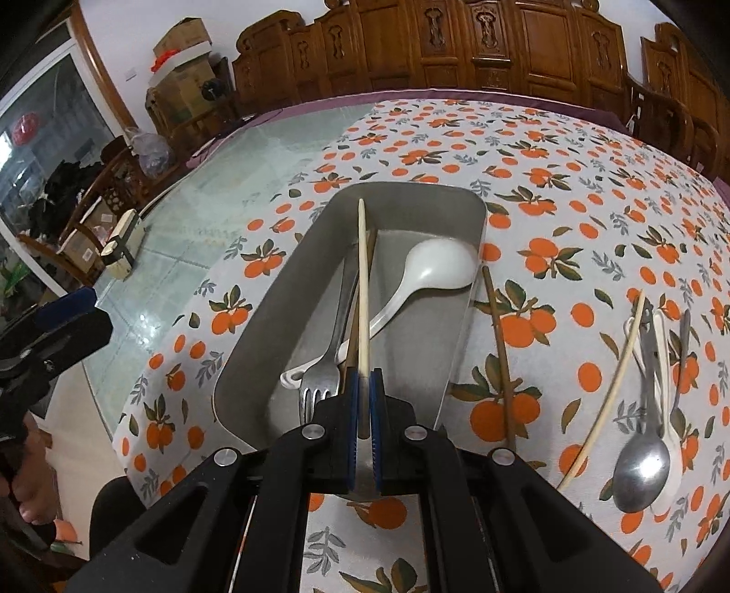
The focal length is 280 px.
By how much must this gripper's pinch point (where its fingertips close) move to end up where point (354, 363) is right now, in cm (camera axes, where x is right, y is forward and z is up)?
(-0.7, 5.4, 0.0)

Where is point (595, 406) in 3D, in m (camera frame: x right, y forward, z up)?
(0.150, 0.128, -0.064)

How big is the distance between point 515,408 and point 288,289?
0.169 meters

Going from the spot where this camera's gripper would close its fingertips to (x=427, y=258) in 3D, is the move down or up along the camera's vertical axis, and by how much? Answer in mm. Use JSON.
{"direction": "up", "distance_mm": 72}

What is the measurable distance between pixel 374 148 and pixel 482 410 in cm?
37.9

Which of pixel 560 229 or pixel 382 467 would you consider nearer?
pixel 382 467

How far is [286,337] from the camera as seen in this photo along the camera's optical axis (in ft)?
0.653

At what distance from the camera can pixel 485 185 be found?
26.7cm

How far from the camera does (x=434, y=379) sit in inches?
6.71

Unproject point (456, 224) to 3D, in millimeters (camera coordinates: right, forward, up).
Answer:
(74, 207, 66)

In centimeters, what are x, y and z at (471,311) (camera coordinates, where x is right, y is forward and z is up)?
(7.7, 19.0, -0.3)

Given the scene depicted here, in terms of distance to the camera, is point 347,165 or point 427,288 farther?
point 347,165

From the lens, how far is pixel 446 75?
0.832 metres

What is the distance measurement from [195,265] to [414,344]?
1.027 feet

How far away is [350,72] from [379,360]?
1.425 m

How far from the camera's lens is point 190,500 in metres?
0.048

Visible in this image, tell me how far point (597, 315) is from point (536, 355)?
67 millimetres

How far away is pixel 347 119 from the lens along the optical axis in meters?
0.499

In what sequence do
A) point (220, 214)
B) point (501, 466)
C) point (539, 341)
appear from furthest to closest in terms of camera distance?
point (220, 214) → point (539, 341) → point (501, 466)

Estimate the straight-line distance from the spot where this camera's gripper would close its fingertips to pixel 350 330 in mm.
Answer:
74

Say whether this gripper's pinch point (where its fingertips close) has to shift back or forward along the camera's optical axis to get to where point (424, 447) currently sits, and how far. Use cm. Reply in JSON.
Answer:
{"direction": "back", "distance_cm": 5.7}

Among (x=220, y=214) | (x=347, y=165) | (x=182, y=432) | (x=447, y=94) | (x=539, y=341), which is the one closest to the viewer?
(x=539, y=341)

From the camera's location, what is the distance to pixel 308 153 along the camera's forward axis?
1.432ft

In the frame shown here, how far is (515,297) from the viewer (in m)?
0.188

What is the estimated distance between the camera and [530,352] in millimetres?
163

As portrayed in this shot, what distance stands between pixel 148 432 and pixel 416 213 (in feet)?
1.078

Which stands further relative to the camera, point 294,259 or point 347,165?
point 347,165
